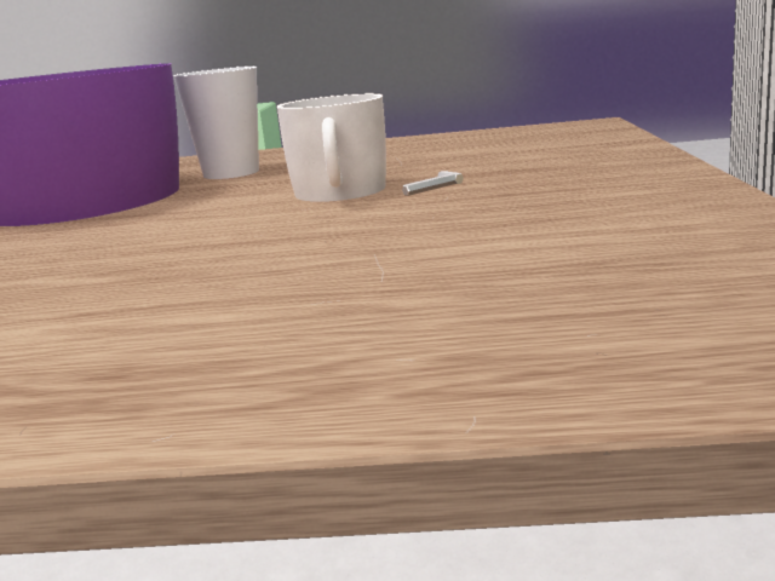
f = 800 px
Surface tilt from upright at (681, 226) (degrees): 90 deg
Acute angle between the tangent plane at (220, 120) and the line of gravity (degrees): 7 deg
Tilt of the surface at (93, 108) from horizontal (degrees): 86 deg
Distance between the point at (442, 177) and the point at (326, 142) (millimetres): 109mm
